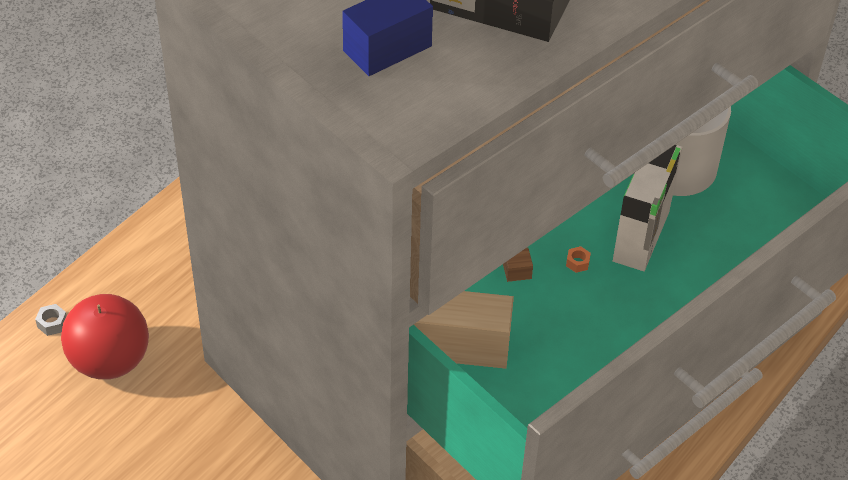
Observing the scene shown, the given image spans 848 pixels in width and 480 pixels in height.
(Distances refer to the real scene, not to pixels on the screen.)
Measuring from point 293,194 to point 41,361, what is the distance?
0.47m

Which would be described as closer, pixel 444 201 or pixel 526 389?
pixel 444 201

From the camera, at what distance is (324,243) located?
1.20 metres

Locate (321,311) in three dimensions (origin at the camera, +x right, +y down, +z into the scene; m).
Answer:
(-0.080, 0.056, 1.272)

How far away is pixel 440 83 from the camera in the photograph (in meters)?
1.13

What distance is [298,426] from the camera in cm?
144.9

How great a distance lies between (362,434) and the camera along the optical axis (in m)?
1.34

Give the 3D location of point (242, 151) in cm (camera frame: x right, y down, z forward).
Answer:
(-13.7, -6.7, 123.1)

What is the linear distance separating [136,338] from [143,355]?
0.088ft

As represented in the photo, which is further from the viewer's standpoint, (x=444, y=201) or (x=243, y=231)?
(x=243, y=231)

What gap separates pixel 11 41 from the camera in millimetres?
2744

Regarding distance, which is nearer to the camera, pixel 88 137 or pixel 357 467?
pixel 357 467

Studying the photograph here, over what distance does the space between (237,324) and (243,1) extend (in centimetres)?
35.6

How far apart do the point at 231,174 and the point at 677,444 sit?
1.486ft

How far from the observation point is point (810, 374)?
7.652ft

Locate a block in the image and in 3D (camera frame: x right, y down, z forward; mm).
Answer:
(519, 266), at (82, 23, 1393)

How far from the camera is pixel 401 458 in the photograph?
1.33 m

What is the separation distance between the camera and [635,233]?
138.5 centimetres
